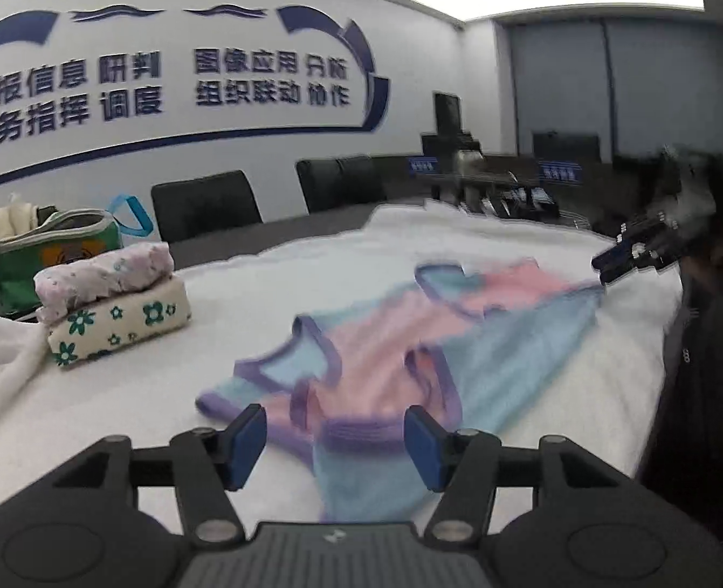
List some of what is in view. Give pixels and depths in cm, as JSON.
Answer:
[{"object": "garment", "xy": [391, 355], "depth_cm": 33.2}, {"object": "green bag", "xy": [48, 252], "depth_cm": 52.9}, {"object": "white towel-covered table", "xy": [250, 301], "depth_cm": 50.6}]

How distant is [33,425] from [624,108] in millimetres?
4690

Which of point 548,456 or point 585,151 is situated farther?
point 585,151

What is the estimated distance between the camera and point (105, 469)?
0.248 ft

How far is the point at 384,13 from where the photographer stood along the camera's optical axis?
10.643ft

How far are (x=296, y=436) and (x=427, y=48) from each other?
445.4 cm

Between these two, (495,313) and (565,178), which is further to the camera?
(565,178)

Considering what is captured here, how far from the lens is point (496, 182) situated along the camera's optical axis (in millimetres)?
991

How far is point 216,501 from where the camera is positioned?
0.216 ft

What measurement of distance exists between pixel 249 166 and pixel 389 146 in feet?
4.793

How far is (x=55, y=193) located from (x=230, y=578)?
106.50 inches

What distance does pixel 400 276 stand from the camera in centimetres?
56.3

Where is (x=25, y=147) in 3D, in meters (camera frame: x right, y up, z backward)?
(-2.008, 0.943, -1.677)

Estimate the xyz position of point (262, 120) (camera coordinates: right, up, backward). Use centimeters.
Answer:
(-72.5, 131.8, -276.0)

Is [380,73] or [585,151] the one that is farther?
[380,73]

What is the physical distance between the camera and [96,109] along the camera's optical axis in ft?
6.372

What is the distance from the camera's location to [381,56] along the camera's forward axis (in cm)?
333.0

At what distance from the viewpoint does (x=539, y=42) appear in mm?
3568
